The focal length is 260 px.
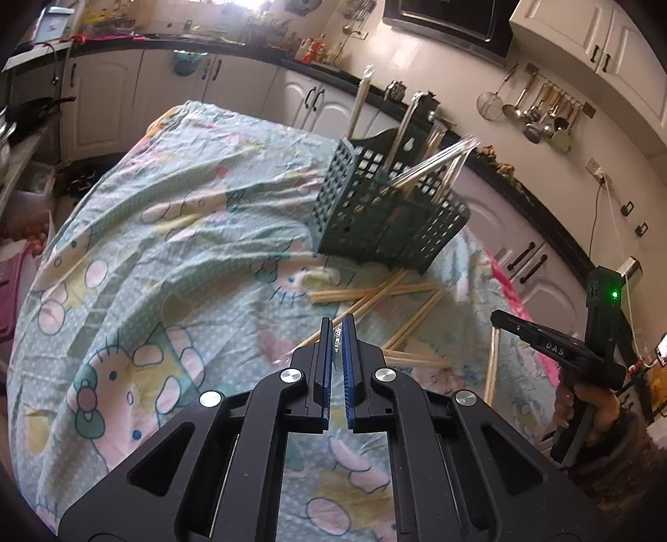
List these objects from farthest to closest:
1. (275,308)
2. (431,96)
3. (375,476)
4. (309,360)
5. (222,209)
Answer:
(431,96)
(222,209)
(275,308)
(375,476)
(309,360)

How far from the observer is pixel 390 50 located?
4.030 ft

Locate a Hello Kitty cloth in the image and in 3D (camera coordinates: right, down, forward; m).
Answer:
(167, 270), at (-0.144, 0.004, 0.190)

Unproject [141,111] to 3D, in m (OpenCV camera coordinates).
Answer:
(-0.986, -0.790, 0.862)

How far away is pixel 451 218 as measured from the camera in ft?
0.962

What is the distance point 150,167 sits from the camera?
265 mm

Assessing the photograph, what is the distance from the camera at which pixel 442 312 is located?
312 millimetres

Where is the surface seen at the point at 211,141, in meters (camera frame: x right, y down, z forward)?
(-0.216, -0.220, 0.383)

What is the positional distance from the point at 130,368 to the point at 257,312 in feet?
0.376

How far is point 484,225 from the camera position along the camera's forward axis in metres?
0.729

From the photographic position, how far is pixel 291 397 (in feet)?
0.241

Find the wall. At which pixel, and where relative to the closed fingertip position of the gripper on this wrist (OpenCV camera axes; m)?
(517, 137), offset (0.934, -0.682, 0.799)

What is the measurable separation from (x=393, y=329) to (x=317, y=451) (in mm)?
147

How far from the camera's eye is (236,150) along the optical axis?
0.389m

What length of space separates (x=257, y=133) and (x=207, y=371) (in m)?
0.491

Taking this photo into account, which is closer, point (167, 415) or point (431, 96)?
point (167, 415)

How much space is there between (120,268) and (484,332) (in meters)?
0.447

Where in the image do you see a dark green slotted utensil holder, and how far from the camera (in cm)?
(387, 217), 27.4 cm

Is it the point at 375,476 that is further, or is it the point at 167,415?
the point at 375,476

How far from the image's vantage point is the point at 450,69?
1.036 meters
